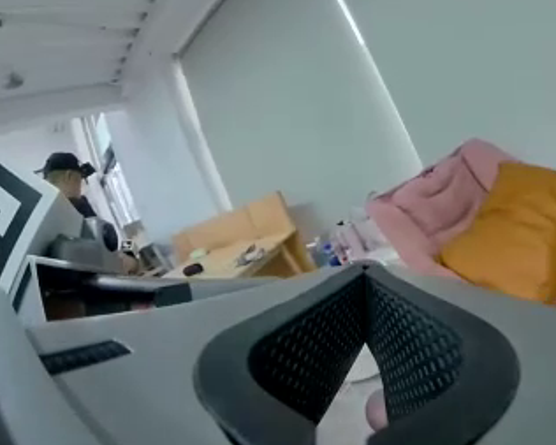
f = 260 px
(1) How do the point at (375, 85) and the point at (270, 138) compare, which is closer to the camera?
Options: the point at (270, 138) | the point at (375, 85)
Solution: the point at (375, 85)
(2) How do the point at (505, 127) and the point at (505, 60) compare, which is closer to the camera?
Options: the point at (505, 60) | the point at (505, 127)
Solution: the point at (505, 60)
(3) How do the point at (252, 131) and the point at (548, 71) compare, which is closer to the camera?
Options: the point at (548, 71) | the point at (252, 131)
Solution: the point at (548, 71)
